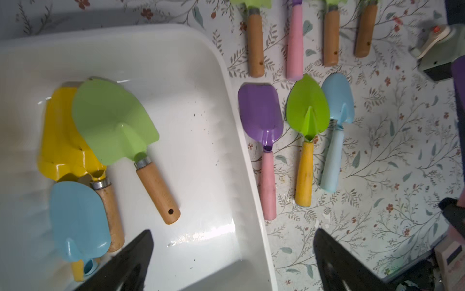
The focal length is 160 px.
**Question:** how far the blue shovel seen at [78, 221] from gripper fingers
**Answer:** Straight-line range from the fingertips to the blue shovel seen at [78, 221]: 185 millimeters.

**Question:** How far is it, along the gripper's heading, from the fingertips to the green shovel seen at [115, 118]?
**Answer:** Depth-wise, along the approach, the green shovel seen at [115, 118] lies in front of the fingers by 122 millimeters.

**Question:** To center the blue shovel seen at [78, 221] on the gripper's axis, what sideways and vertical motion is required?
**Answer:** The alignment correction needed for the blue shovel seen at [78, 221] in gripper coordinates is 165 millimeters to the left and 59 millimeters down.

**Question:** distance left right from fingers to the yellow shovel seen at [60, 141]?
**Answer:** The lateral move that lines the hand up with the yellow shovel seen at [60, 141] is 184 millimeters to the left.

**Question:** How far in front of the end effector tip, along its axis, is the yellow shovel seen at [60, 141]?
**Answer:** The axial distance from the jaws to the yellow shovel seen at [60, 141] is 95 millimeters.

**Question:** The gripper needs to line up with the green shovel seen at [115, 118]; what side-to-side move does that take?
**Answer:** The lateral shift required before the jaws line up with the green shovel seen at [115, 118] is 137 millimeters to the left.

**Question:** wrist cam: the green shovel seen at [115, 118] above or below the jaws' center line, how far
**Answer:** The gripper's vertical error to the green shovel seen at [115, 118], expressed in its own frame, is 28 millimeters up.

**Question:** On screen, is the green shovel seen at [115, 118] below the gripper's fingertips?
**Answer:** No.

